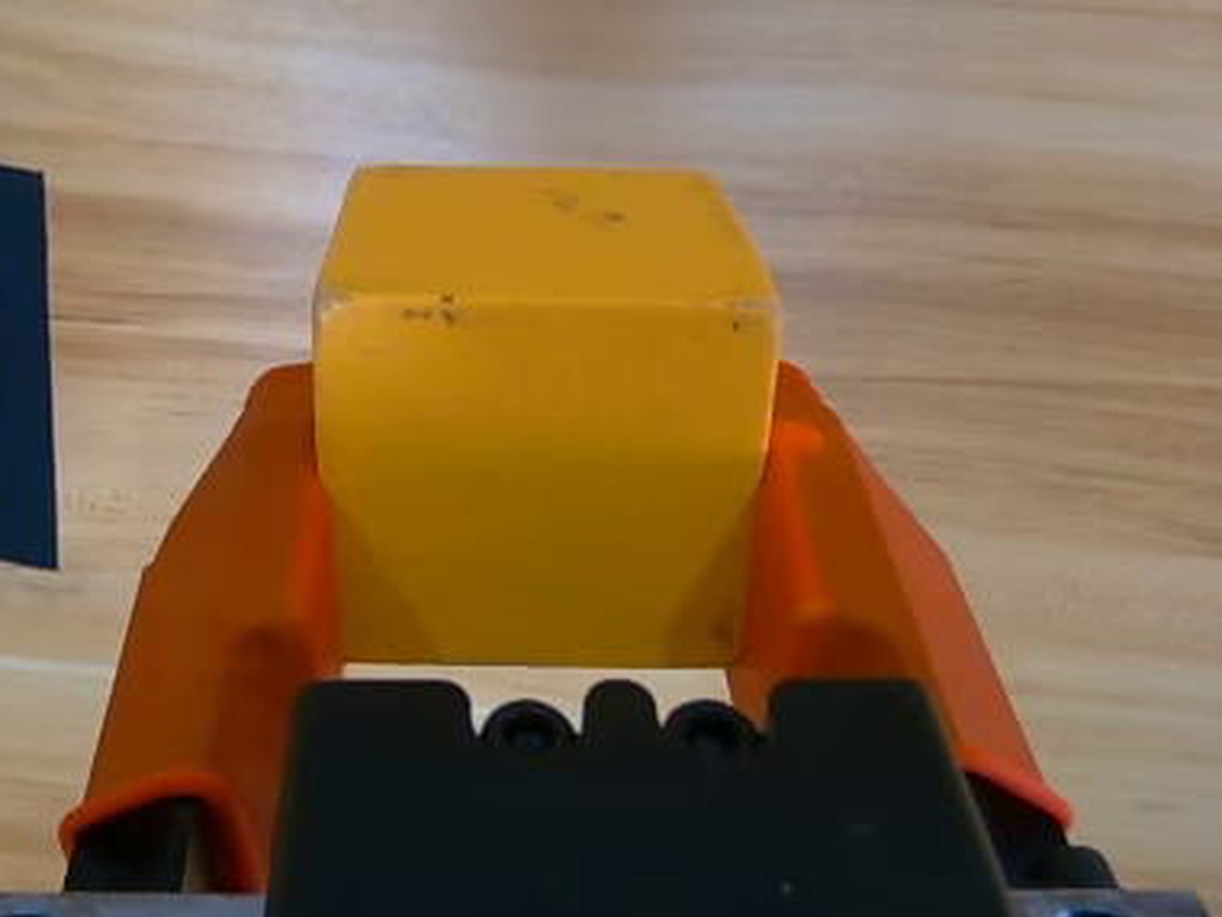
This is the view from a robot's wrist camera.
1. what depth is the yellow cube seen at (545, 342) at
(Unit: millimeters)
Approximately 111 millimeters.
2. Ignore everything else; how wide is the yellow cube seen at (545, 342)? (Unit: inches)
Approximately 1.6 inches.
